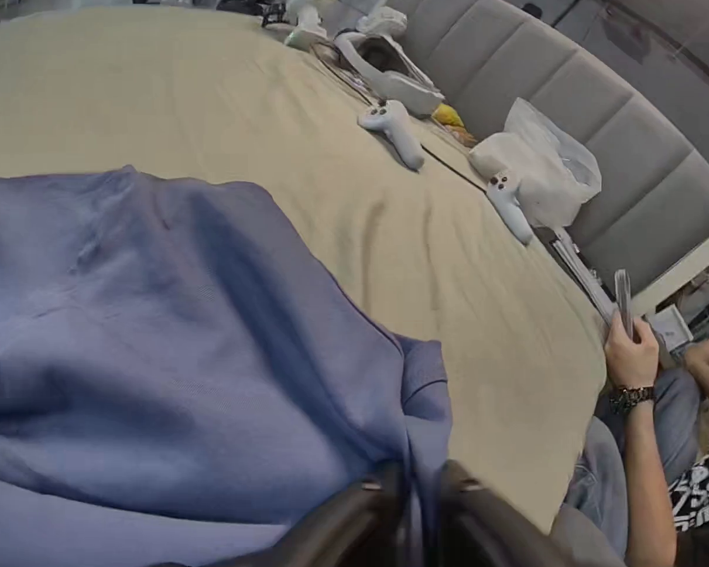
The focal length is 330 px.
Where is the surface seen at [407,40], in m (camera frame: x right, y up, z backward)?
(0.110, 0.698, -0.784)

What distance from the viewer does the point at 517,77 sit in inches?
23.72

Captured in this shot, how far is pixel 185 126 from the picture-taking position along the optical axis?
253 mm

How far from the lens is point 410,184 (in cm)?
37.3

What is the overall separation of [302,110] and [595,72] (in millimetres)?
603

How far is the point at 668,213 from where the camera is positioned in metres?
0.43

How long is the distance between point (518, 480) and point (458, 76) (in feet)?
2.82

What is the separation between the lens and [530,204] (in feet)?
1.71

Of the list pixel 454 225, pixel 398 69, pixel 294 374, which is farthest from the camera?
pixel 398 69

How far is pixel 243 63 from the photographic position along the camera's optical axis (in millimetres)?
416

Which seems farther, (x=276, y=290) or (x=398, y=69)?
(x=398, y=69)

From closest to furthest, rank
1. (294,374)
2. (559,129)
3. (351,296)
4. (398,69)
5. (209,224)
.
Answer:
1. (294,374)
2. (209,224)
3. (351,296)
4. (559,129)
5. (398,69)

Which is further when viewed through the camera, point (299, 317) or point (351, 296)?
point (351, 296)

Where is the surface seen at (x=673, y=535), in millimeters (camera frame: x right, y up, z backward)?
(388, -316, -189)

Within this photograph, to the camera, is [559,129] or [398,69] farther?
[398,69]

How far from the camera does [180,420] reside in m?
0.10

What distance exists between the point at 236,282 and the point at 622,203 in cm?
69.6

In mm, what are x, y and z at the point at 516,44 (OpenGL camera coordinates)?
(335, 573, -584)

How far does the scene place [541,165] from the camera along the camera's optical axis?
510 mm

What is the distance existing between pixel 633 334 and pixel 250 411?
1.597ft

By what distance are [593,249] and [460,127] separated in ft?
1.32

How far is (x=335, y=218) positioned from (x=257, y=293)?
0.445ft

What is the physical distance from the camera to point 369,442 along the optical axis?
10.6 centimetres
